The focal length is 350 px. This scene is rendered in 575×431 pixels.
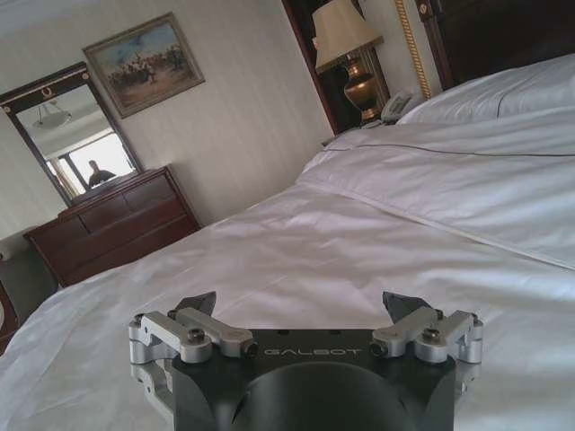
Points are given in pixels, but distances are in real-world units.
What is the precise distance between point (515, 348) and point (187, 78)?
3.238m

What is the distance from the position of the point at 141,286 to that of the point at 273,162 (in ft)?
8.294

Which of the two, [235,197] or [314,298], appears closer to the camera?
[314,298]

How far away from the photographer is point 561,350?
1.100 feet

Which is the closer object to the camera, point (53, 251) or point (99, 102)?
point (53, 251)

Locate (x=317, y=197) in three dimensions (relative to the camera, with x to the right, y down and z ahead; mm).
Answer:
(109, -66, 1135)

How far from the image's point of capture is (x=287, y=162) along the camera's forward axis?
3453 mm

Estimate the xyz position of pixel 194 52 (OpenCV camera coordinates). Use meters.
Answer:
(-0.780, -1.454, 3.064)

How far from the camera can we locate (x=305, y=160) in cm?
348.6

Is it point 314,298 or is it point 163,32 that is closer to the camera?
point 314,298

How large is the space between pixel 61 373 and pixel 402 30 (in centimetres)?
213.1

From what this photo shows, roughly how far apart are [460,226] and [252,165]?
2908 millimetres

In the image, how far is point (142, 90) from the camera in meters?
3.014

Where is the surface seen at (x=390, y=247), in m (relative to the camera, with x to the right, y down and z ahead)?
(0.195, 0.053, 0.645)

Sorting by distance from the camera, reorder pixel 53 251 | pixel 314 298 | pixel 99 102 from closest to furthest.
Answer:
pixel 314 298
pixel 53 251
pixel 99 102

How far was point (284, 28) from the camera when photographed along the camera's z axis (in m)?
3.207

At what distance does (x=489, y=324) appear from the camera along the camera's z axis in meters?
0.397

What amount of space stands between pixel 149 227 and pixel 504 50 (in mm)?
2511

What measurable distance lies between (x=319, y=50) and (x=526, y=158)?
70.37 inches

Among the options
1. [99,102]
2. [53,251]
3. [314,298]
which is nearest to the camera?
[314,298]

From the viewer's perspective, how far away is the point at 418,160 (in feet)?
2.639

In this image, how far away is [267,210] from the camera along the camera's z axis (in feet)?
4.353

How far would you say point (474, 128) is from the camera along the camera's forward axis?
81.3 centimetres
